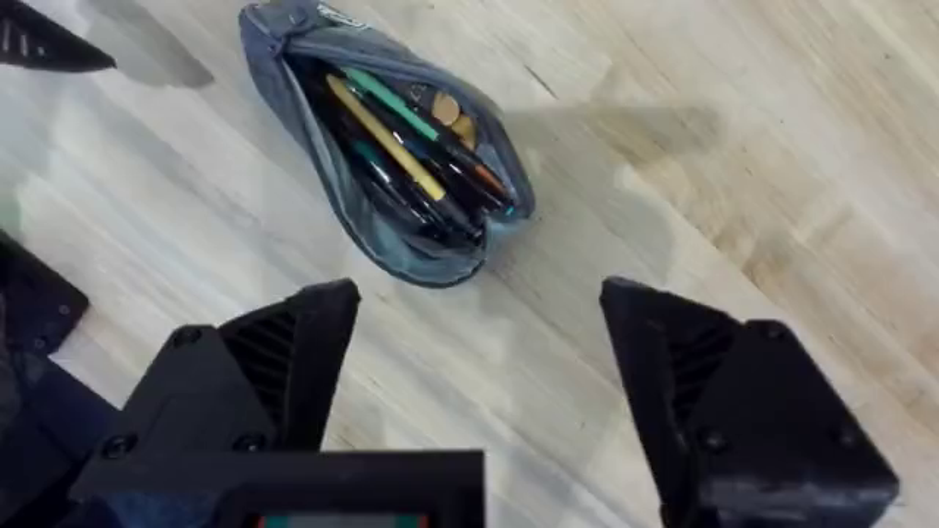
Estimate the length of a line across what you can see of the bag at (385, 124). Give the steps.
True size ≈ 10.3 cm
Edge pixels: (316, 168), (459, 78)
Size in the image = √((459 - 316)² + (168 - 78)²) = 169 px
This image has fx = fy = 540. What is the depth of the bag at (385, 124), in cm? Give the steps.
Depth = focal length × true size / size in the image = 540 × 10.3 / 169 = 32.9 cm
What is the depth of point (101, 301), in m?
0.45
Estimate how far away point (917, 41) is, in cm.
38.0
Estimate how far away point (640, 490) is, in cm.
47.0
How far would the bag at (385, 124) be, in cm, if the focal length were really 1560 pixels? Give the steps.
Depth = focal length × true size / size in the image = 1560 × 10.3 / 169 = 95.1 cm
